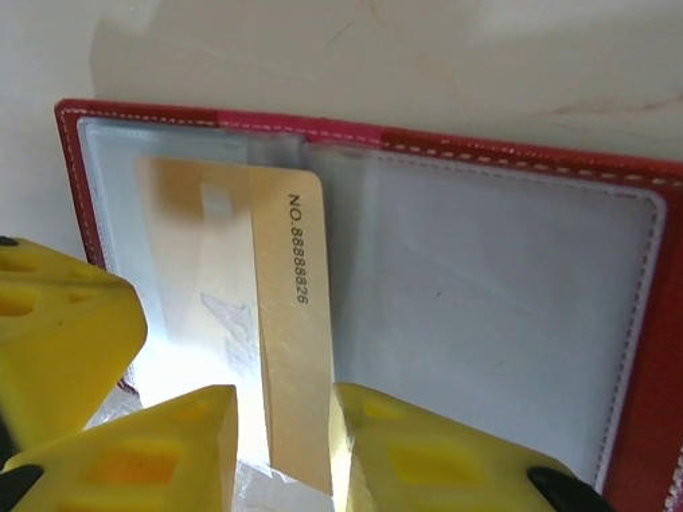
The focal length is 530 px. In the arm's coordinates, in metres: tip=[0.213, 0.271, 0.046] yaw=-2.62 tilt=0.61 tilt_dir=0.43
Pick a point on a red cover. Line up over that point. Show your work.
Red cover: pixel (660, 462)
Going straight down, the gripper lands at: (367, 324)
Error right in the image ≈ 0.056 m
Error up in the image ≈ -0.005 m
Image right, in the arm's axes = (cos(yaw), sin(yaw)) = (cos(-2.62), sin(-2.62)) = (-0.867, -0.498)
Image up, in the arm's axes = (-sin(yaw), cos(yaw)) = (0.498, -0.867)
Move = error right × image right + error up × image up = 0.056 × (-0.867, -0.498) + (-0.005) × (0.498, -0.867) = (-0.051, -0.024) m
Goal = tip + move = (0.213, 0.271) + (-0.051, -0.024) = (0.162, 0.247) m
Distance to move = √((-0.051)² + (-0.024)²) = 0.056 m
Lined up before moving (within 0.02 m)? 0.056 ≥ 0.02, so no
